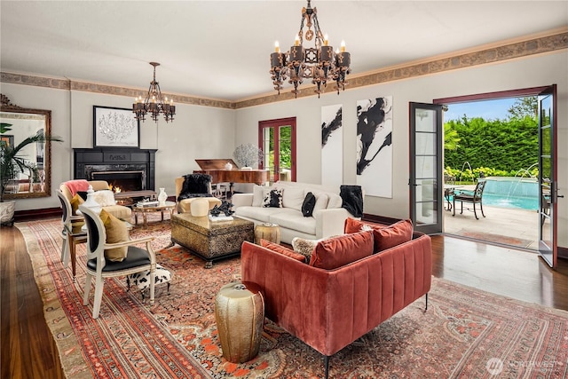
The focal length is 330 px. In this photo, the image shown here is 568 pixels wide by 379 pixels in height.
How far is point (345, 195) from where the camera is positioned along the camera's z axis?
491cm

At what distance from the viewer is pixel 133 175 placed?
8.15m

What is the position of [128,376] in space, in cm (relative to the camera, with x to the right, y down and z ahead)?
(-94, 113, 199)

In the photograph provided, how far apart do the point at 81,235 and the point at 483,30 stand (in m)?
5.46

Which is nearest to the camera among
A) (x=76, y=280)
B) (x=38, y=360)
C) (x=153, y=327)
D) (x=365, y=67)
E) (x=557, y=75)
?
(x=38, y=360)

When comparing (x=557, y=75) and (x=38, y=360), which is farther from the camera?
(x=557, y=75)

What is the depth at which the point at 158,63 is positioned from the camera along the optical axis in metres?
5.88

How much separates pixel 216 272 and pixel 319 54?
2538 millimetres

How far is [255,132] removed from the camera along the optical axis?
30.5ft

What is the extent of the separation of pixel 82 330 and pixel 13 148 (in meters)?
5.76

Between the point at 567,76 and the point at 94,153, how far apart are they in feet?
28.1

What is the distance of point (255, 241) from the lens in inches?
165

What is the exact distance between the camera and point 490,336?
2455 millimetres

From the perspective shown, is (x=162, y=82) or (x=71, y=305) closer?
(x=71, y=305)

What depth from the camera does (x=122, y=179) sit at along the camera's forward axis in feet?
26.3

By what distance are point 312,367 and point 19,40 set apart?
5.84m

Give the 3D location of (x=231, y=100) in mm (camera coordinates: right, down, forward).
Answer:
(-1567, -2634, 9805)

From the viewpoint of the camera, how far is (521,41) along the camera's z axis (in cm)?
455

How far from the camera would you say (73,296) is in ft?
10.3

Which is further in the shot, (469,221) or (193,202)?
(469,221)

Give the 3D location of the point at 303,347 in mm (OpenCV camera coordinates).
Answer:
(134, 1109, 2318)

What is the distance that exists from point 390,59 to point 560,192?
3152mm

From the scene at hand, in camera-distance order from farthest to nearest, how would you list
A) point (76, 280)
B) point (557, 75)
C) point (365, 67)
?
point (365, 67)
point (557, 75)
point (76, 280)
